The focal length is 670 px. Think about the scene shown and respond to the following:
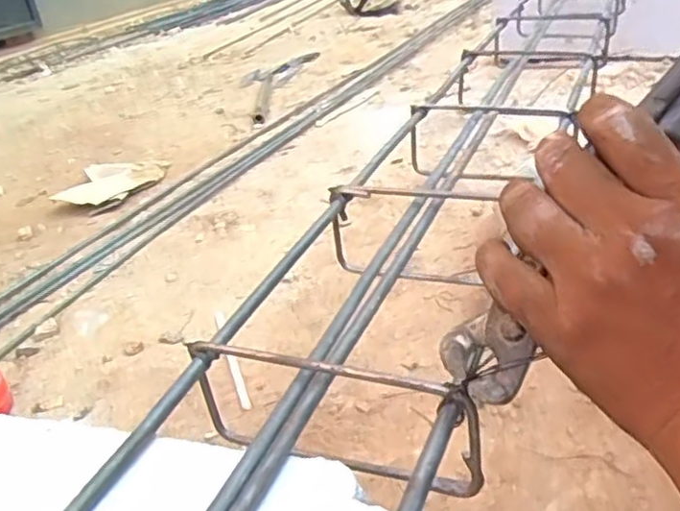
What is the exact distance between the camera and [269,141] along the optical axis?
136.1 cm

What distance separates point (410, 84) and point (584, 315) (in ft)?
5.082

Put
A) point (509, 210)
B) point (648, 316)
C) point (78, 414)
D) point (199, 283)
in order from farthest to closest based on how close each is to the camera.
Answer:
point (199, 283), point (78, 414), point (509, 210), point (648, 316)

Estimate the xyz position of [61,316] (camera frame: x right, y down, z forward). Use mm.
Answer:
(-351, 77, 829)

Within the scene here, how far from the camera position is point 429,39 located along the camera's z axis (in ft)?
6.985

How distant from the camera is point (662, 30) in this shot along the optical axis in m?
1.499

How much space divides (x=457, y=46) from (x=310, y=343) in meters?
1.540

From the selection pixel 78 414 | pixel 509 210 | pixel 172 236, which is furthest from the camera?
pixel 172 236

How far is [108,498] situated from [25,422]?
0.090 m

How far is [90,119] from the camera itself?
1797 mm

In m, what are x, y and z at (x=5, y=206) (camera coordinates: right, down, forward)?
(-0.630, -0.091, 1.233)

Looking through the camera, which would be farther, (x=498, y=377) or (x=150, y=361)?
(x=150, y=361)

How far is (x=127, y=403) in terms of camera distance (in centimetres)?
64.2

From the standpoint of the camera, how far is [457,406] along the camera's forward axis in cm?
28.0

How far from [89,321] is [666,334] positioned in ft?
2.349

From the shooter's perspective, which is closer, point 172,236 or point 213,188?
point 172,236

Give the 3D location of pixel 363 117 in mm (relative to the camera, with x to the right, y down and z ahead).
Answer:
(50, -300, 1464)

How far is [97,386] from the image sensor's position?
0.683 m

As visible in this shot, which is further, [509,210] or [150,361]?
[150,361]

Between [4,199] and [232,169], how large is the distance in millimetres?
460

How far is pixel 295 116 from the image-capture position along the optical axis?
59.72 inches

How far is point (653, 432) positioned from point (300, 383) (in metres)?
0.146

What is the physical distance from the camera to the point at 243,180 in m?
1.187
